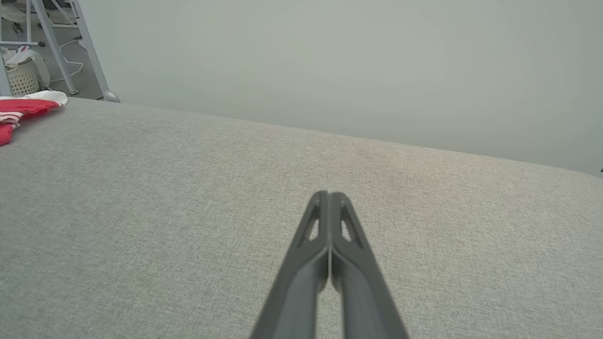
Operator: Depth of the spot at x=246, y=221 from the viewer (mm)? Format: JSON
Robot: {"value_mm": 278}
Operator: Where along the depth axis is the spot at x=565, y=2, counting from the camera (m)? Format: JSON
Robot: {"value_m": 0.402}
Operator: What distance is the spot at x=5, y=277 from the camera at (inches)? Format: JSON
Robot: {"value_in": 9.3}
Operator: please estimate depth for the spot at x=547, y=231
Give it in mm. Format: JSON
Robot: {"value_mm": 287}
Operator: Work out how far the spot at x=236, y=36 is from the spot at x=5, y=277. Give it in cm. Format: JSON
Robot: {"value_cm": 49.5}
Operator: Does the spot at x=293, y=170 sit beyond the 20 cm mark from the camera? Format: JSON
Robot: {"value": true}
